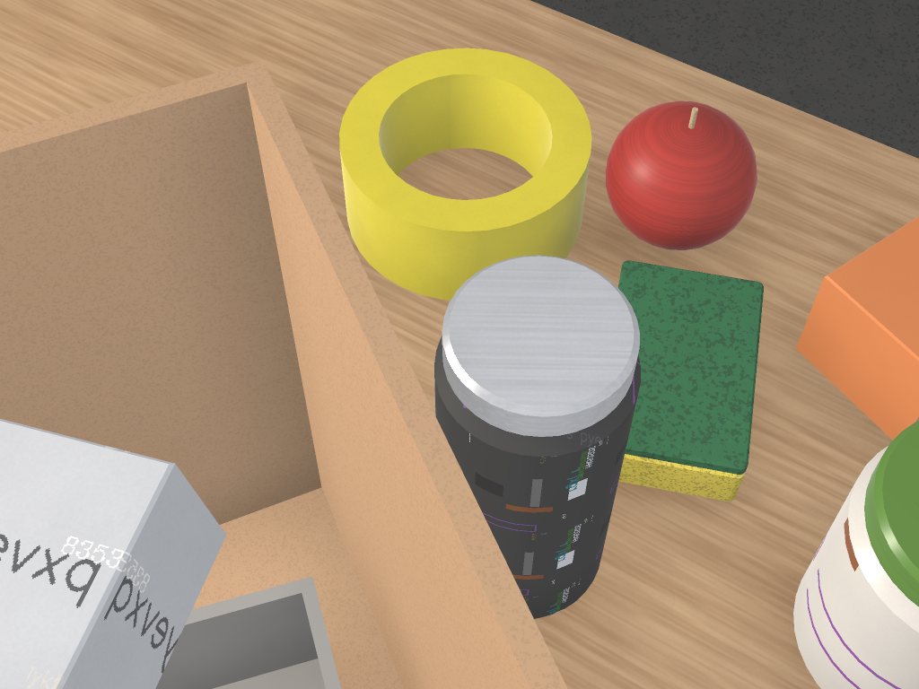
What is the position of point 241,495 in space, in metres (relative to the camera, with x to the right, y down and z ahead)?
(-0.083, 0.058, 0.475)

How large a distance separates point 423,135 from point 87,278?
26.9cm

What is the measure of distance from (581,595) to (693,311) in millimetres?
128

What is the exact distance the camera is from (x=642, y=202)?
0.531 metres

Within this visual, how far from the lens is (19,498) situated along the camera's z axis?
0.861 feet

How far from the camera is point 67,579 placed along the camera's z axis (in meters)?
0.250

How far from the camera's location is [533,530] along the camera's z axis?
39.9cm

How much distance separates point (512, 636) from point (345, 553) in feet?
0.830

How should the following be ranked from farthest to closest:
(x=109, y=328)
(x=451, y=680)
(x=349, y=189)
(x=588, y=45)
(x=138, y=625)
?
(x=588, y=45)
(x=349, y=189)
(x=109, y=328)
(x=451, y=680)
(x=138, y=625)

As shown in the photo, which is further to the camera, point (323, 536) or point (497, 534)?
point (323, 536)

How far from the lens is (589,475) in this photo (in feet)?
1.241

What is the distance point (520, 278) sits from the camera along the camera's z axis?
0.372 metres

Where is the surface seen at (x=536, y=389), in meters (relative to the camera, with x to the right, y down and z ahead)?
(0.022, 0.013, 0.349)

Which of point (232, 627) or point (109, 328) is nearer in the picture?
point (109, 328)

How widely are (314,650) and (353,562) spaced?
40 millimetres

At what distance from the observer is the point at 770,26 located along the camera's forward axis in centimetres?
190.9

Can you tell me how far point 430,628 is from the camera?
0.328 metres

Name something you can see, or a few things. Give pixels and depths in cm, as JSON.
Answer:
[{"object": "sponge", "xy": [692, 379], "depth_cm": 49.3}, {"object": "jar", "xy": [540, 414], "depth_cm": 34.6}]
